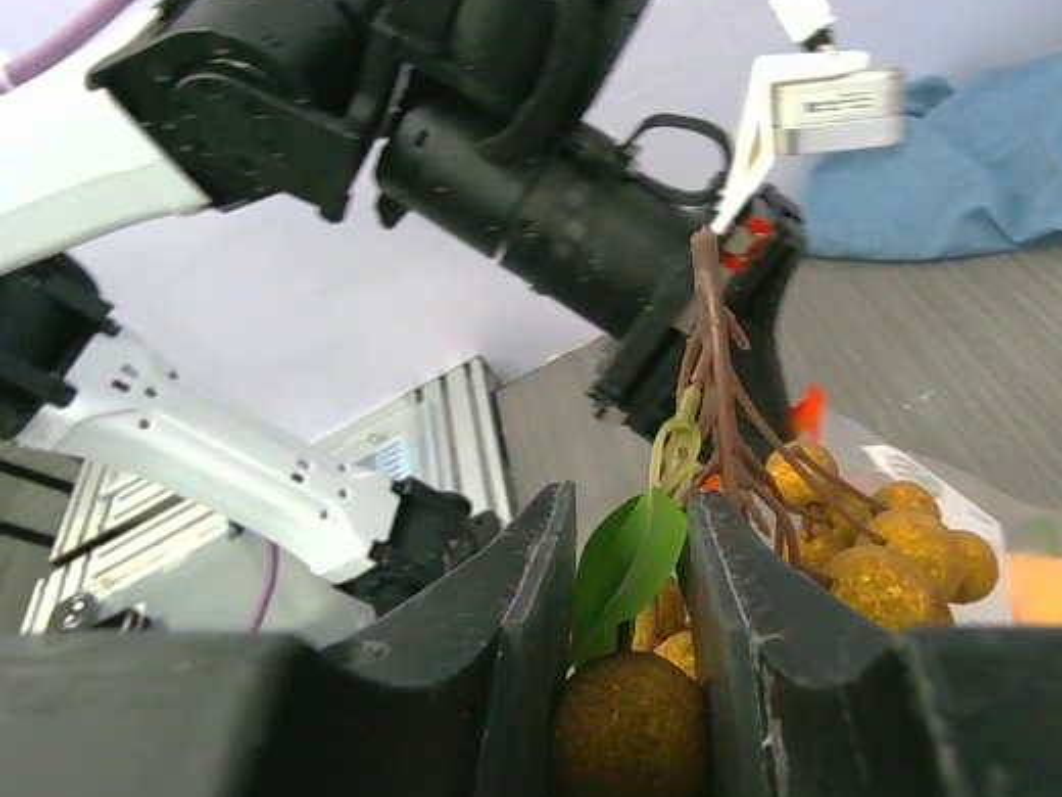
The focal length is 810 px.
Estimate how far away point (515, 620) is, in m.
0.09
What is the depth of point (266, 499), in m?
0.47
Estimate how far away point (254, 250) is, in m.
0.71
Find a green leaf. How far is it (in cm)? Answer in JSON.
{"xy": [634, 550], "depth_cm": 13.2}
